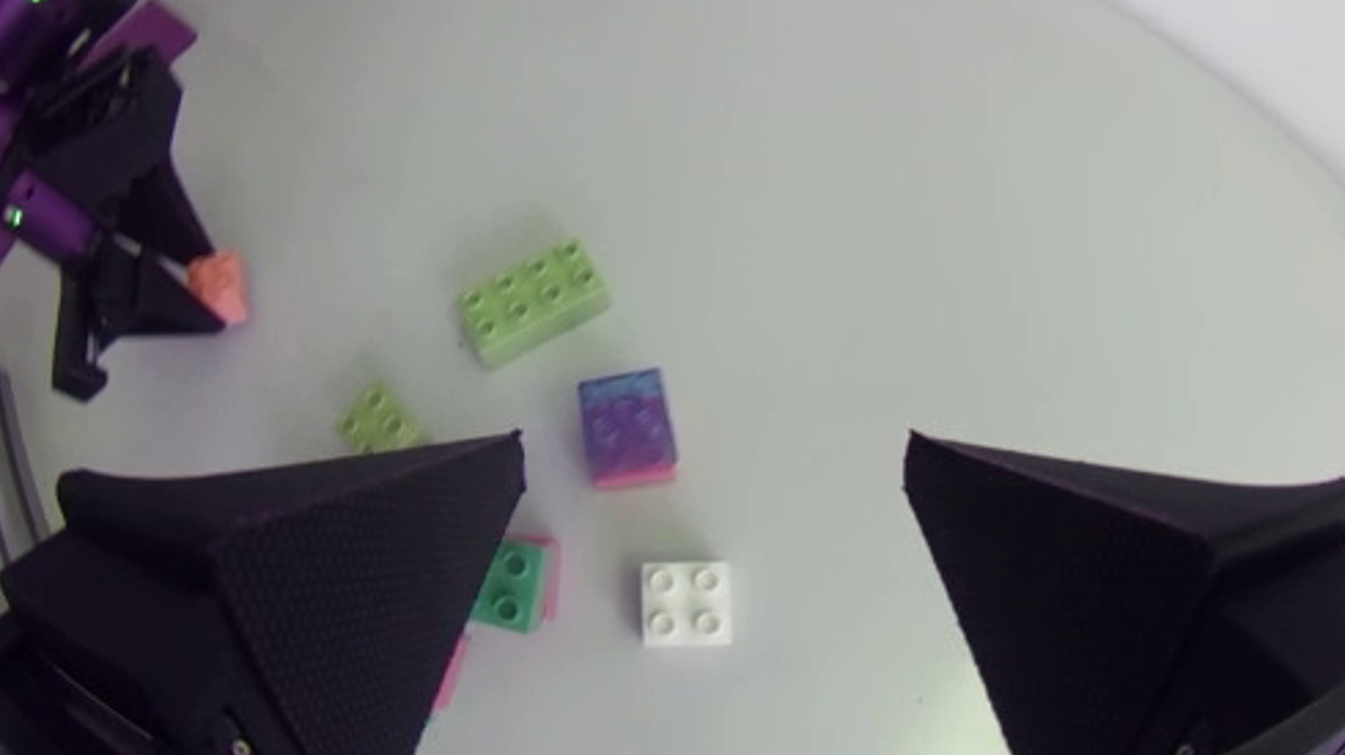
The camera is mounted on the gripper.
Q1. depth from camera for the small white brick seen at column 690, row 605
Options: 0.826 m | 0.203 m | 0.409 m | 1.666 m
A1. 0.203 m

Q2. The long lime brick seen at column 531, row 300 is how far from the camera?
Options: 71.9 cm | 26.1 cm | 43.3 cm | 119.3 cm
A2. 26.1 cm

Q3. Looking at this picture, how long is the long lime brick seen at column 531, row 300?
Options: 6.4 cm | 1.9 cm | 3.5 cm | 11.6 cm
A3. 6.4 cm

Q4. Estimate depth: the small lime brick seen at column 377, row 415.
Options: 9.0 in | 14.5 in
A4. 9.0 in

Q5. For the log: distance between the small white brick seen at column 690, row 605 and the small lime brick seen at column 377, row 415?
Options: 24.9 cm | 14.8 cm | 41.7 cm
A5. 14.8 cm

